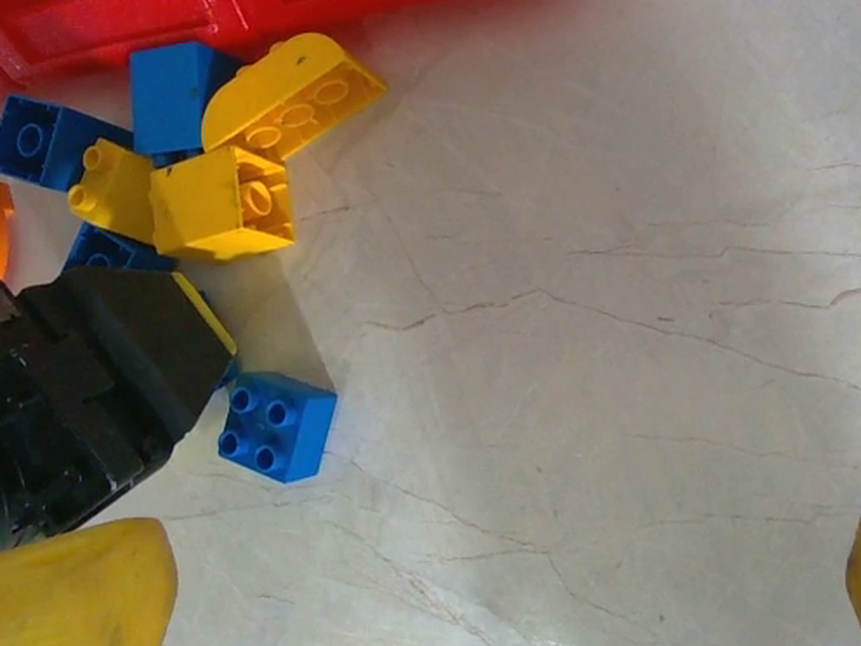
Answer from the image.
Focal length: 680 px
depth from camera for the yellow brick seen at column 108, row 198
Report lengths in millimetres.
Maybe 258 mm.
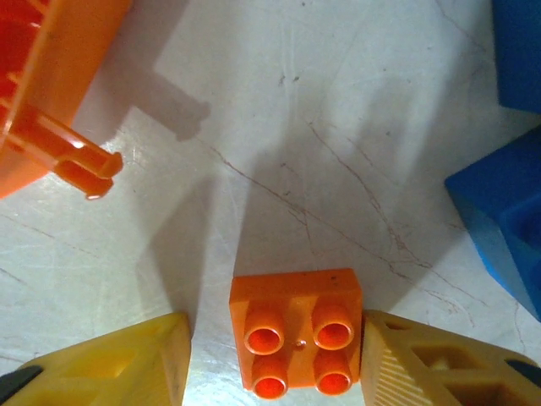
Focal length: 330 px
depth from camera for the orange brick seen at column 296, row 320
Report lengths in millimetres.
Maybe 80 mm.
